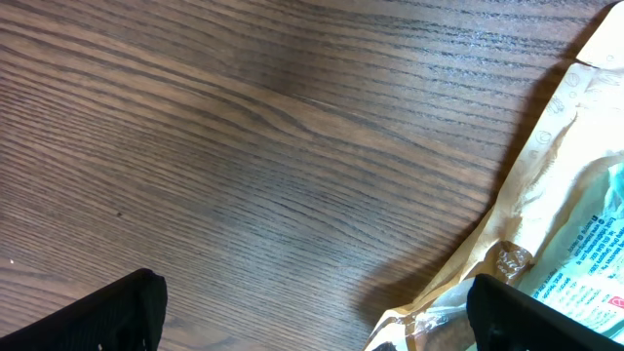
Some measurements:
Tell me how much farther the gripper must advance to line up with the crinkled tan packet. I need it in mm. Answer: 59 millimeters
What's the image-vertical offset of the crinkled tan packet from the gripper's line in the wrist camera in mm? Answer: up by 25 millimeters
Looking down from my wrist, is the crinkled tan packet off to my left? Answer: no
